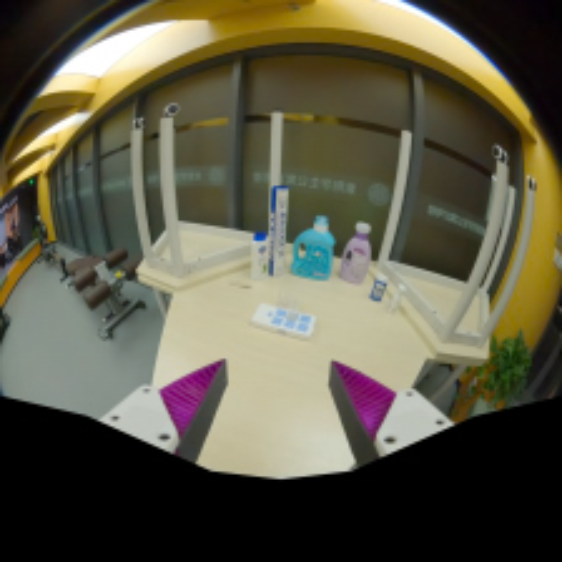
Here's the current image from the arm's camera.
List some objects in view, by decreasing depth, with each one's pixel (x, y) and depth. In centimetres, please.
- brown exercise bench: [99, 287], 108.2 cm
- blue detergent bottle: [312, 257], 93.2 cm
- purple bottle: [357, 254], 90.4 cm
- small white bottle: [259, 244], 86.6 cm
- small white bottle: [380, 282], 82.8 cm
- small white bottle: [400, 292], 75.4 cm
- white pill organizer: [269, 317], 72.5 cm

